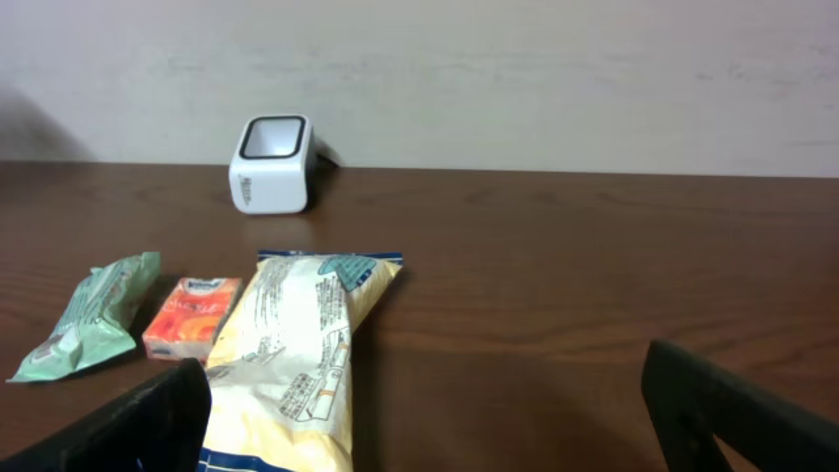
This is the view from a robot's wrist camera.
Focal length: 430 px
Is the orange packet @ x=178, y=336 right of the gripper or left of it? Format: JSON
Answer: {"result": "left"}
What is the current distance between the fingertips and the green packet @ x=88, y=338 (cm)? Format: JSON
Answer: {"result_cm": 30.8}
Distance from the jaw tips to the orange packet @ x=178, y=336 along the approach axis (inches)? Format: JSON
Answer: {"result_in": 6.6}
